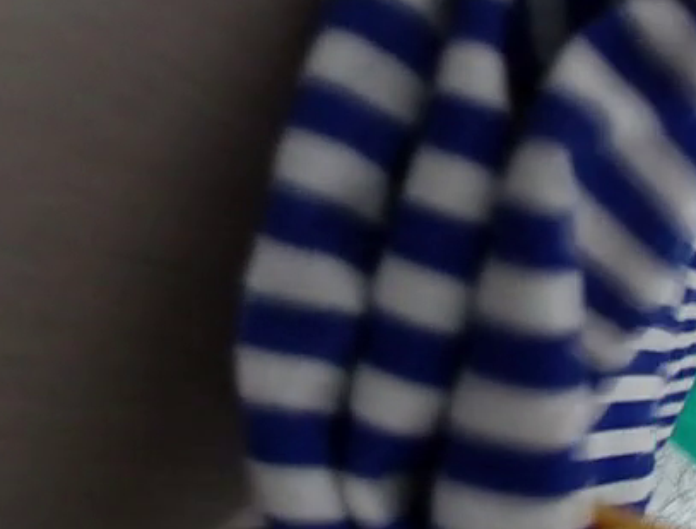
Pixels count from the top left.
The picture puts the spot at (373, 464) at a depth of 57 millimetres.
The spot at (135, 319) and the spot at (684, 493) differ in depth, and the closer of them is the spot at (135, 319).
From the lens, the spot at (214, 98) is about 67 millimetres away.
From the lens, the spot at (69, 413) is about 68 millimetres away.
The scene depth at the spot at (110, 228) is 64 millimetres.
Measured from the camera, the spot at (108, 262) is 65 millimetres away.
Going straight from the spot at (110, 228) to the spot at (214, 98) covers 16 millimetres.
